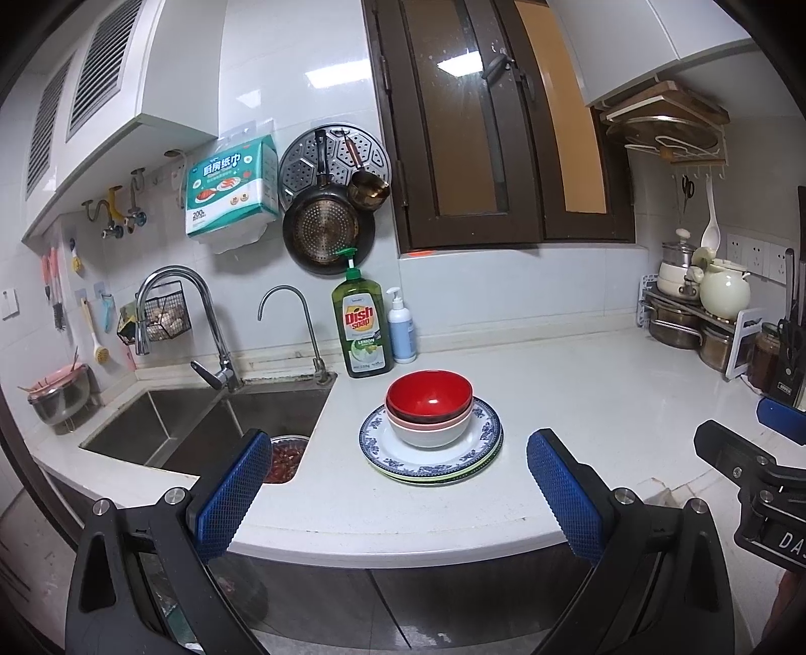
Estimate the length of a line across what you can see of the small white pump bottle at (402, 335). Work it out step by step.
Physical span ≈ 17.6 cm
Edges: (396, 287), (406, 363)
Apparent span = √((406 - 396)² + (363 - 287)²) = 77 px
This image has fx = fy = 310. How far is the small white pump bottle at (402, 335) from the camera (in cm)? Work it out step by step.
Depth = focal length · physical span / apparent span = 310 · 17.6 / 77 = 70.9 cm
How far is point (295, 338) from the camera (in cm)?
77.7
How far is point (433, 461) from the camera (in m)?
0.385
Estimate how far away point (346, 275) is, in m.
0.634
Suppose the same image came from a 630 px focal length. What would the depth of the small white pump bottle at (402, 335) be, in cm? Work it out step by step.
Depth = focal length · physical span / apparent span = 630 · 17.6 / 77 = 144.0 cm
